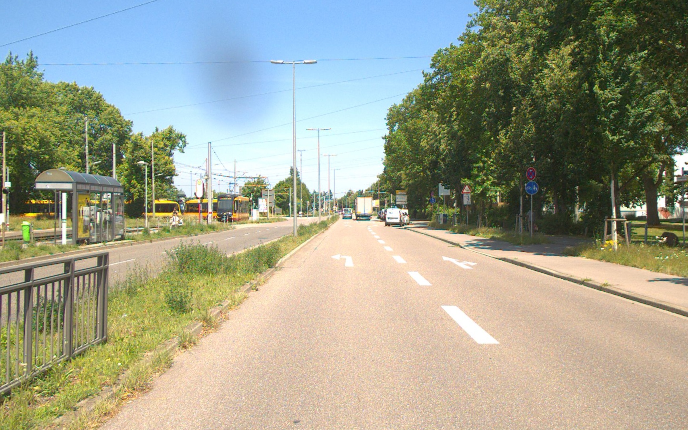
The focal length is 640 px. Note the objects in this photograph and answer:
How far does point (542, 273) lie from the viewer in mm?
16644

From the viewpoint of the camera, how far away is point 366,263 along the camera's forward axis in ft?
63.0

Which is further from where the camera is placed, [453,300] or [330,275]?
[330,275]

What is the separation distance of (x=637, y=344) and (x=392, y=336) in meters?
2.87

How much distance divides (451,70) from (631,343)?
4628 centimetres

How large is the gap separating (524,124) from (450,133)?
2403 centimetres

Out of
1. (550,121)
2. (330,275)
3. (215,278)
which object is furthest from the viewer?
(550,121)

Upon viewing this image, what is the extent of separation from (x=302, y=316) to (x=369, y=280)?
506cm

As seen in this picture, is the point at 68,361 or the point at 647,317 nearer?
the point at 68,361

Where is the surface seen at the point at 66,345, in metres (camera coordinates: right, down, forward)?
(-2.46, 1.10, 5.71)

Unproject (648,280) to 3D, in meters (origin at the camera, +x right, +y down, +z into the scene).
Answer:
(6.59, 1.34, 13.83)

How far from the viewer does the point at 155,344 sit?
6.65m

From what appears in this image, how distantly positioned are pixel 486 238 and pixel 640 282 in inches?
827

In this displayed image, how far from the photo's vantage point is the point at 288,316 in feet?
30.6

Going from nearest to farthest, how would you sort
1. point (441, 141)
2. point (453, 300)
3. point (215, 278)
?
point (453, 300), point (215, 278), point (441, 141)

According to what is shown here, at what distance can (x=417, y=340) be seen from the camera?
7.64 meters

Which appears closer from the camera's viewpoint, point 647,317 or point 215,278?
point 647,317

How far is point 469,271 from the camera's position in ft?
55.3

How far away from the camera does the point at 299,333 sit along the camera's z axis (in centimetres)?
805

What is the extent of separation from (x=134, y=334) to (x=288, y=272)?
9300mm

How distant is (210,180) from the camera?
57386mm

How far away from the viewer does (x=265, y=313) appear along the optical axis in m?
9.60

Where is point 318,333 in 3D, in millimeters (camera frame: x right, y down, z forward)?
(-323, 1434, 8151)
